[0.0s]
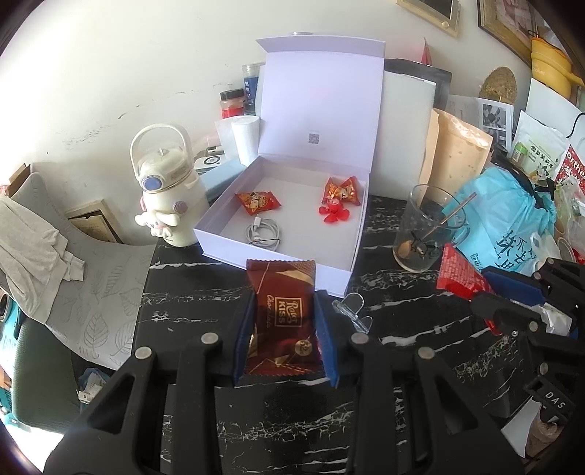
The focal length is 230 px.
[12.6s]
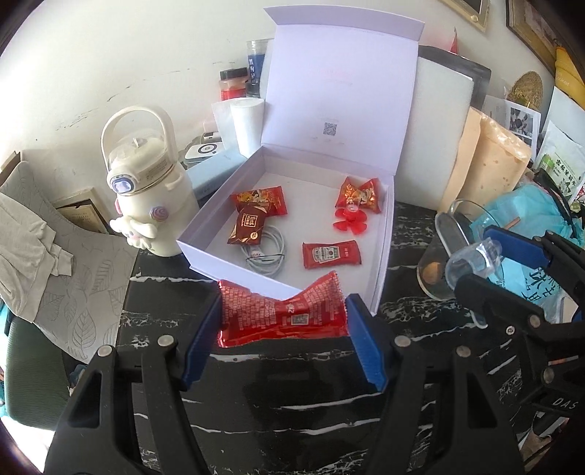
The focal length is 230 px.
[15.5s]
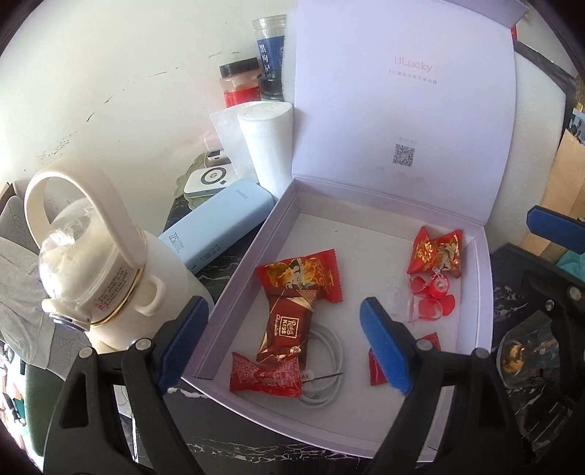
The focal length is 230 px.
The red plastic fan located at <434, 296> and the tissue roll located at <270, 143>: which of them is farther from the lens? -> The tissue roll.
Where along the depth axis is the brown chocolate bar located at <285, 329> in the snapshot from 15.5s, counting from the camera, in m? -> Roughly 0.169 m.
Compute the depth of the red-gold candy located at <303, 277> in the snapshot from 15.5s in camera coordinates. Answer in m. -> Roughly 0.196 m.
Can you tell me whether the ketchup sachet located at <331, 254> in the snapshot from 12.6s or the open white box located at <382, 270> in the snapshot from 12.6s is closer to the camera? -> The open white box.
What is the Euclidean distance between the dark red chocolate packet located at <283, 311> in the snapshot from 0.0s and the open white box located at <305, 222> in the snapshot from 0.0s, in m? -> Roughly 0.273 m.
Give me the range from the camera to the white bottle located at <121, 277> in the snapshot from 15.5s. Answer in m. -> Roughly 0.095 m.
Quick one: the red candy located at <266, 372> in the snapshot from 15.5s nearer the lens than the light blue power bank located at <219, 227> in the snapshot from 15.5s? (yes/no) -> Yes.
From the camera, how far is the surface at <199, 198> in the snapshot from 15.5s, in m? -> Roughly 0.317 m.
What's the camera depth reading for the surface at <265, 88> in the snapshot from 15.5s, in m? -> Roughly 0.215 m.
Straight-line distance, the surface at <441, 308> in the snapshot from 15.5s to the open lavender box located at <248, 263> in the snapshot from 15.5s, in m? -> Roughly 0.194 m.
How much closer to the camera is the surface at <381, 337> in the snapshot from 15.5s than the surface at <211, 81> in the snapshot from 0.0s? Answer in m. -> 0.375 m.
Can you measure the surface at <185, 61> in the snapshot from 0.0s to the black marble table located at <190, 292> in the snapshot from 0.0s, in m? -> Roughly 0.545 m.
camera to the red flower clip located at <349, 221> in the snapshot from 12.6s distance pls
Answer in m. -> Roughly 0.304 m.
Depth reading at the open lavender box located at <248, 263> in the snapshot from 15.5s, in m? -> Roughly 0.191 m.
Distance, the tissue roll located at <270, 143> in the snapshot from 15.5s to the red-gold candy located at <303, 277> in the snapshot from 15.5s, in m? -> Roughly 0.133 m.
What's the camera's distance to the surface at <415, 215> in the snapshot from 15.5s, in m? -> Roughly 0.203 m.
